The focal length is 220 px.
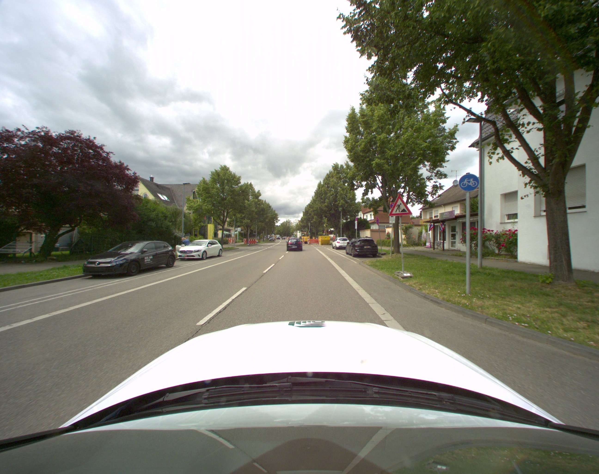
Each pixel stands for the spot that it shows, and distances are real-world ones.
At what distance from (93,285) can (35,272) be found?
3.90 m

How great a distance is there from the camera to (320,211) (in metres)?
40.9

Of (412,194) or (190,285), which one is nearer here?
(190,285)

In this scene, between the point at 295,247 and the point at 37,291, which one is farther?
the point at 295,247

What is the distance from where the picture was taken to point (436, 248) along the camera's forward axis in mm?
20831

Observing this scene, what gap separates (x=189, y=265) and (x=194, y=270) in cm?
225

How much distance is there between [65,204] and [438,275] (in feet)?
63.0

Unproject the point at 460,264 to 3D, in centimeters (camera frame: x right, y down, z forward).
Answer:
(734, 131, 1046)

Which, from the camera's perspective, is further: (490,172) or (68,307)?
(490,172)

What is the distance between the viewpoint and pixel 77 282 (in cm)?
820

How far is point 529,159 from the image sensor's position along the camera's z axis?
5.99m

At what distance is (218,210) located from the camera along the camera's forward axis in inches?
1018

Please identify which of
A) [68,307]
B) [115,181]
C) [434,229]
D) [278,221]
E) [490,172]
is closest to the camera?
[68,307]

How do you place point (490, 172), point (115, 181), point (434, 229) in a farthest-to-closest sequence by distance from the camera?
point (434, 229), point (115, 181), point (490, 172)

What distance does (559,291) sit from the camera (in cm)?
527

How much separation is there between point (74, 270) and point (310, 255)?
13.7 metres

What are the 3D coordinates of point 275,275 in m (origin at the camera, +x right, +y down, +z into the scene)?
(-1.17, 1.58, 9.13)

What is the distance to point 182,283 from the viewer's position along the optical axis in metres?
7.70

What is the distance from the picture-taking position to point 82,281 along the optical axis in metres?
8.43

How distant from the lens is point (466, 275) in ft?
25.1

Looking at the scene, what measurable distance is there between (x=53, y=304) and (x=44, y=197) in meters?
12.0

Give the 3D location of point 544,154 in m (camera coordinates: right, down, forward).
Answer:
(6.22, -2.07, 5.79)

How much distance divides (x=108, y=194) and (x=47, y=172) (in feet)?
11.1
